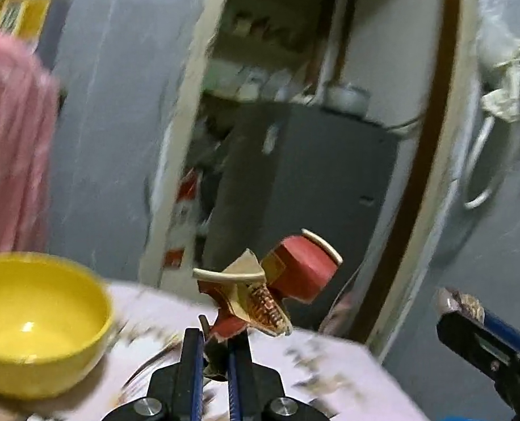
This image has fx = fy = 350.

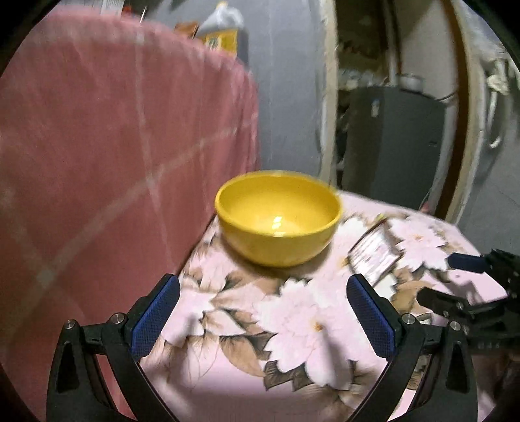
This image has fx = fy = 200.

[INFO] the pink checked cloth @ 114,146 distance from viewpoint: 9 cm
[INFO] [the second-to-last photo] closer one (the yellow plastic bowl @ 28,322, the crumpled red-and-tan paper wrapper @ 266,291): The crumpled red-and-tan paper wrapper
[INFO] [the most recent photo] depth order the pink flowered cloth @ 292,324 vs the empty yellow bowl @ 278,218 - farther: The empty yellow bowl
